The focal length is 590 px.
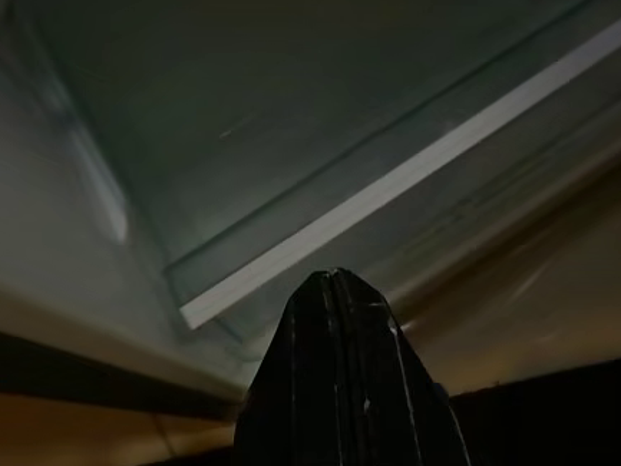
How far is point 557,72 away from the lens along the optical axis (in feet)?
0.918

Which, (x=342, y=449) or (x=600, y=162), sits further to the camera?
(x=600, y=162)

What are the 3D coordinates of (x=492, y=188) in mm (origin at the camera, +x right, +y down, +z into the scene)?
(132, -33, 427)

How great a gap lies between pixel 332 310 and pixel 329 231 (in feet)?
0.567

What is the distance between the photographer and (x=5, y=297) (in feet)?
0.469

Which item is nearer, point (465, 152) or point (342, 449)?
point (342, 449)

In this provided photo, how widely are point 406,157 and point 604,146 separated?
280mm

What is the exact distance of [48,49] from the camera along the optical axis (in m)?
0.369

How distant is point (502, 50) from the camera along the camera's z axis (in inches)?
11.84

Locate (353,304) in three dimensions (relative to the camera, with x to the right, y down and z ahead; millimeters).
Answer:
(7, 11, 91)

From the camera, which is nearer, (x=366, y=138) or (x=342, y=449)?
(x=342, y=449)

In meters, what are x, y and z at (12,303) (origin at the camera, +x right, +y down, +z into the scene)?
(-0.076, 0.018, 0.146)

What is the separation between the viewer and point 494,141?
0.910 ft

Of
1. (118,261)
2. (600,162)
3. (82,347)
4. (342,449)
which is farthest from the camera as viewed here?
(600,162)

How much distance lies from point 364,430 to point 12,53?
302mm

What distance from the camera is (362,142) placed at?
0.290 metres

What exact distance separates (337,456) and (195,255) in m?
0.217

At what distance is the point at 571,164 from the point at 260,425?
1.490 ft

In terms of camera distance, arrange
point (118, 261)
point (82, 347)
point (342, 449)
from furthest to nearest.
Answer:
1. point (118, 261)
2. point (82, 347)
3. point (342, 449)

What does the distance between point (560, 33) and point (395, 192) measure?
0.409ft

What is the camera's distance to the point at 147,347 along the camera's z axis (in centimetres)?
22.8

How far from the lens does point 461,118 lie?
0.920ft

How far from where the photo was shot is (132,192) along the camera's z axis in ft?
1.024
